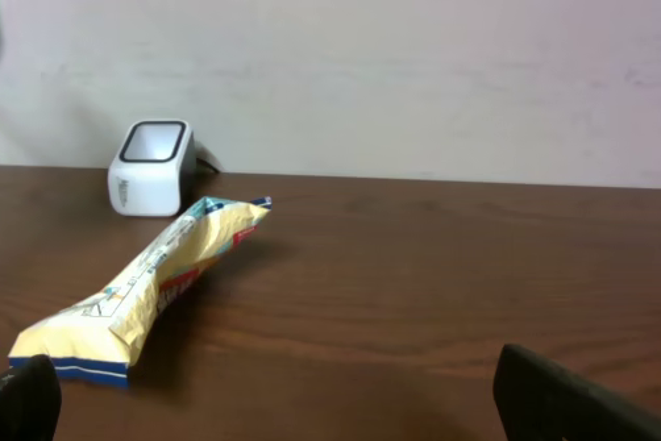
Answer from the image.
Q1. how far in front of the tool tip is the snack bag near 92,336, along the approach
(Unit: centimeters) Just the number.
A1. 16

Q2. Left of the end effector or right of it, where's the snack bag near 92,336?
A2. left

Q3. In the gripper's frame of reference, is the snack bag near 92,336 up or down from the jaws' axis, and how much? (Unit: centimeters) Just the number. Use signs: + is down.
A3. 11

